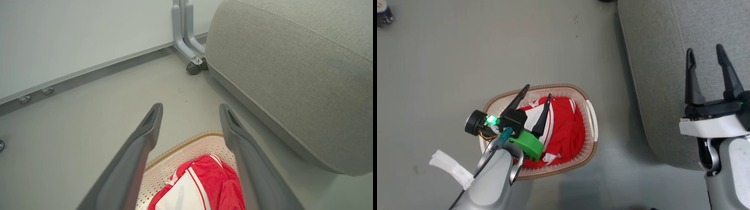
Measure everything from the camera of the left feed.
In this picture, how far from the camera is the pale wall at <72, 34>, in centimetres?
approx. 46.1 cm
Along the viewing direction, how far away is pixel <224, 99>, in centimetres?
approx. 56.9 cm
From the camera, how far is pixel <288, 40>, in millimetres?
approx. 293 mm
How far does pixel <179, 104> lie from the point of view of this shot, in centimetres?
approx. 55.2 cm
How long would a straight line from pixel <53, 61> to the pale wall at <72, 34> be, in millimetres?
approx. 117 mm
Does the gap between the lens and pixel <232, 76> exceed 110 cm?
no
